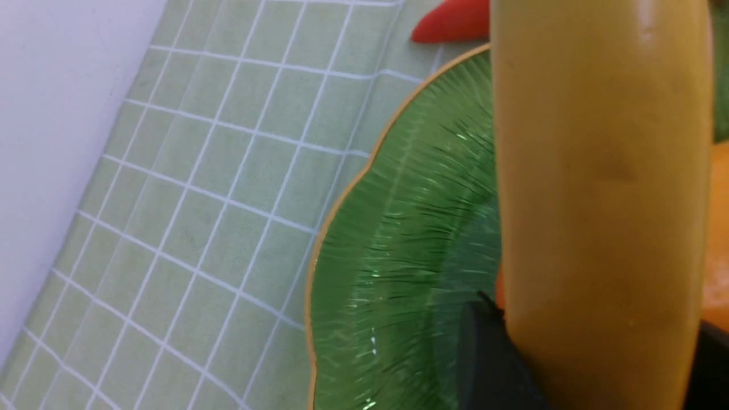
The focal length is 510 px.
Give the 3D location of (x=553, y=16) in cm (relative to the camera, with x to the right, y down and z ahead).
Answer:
(2.6, -2.8, 7.4)

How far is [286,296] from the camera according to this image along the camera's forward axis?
0.280 meters

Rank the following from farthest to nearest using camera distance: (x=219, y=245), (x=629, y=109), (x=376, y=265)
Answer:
(x=219, y=245) > (x=376, y=265) > (x=629, y=109)

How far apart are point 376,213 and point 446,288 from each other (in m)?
0.047

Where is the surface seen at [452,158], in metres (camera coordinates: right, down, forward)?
(0.036, -0.023, 0.222)

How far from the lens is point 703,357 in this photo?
0.306 ft

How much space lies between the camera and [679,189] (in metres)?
0.072

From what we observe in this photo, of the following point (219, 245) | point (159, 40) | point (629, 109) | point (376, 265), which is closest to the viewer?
point (629, 109)

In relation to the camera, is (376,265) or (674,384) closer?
(674,384)

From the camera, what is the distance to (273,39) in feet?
1.160

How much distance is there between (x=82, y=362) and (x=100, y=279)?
0.056m

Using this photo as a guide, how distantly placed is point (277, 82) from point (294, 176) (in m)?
0.074

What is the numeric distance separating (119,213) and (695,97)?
1.244 ft

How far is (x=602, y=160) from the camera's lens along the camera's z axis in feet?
0.239

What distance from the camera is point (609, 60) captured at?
70 mm

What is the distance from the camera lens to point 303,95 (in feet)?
1.057

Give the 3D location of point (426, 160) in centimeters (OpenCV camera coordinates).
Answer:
(2.5, -2.2, 22.3)

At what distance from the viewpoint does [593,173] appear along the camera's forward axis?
0.074m

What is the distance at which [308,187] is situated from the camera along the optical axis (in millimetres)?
297

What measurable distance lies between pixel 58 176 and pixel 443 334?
1.037 ft

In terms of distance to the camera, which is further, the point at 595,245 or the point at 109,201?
the point at 109,201

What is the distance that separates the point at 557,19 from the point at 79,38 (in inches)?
15.42
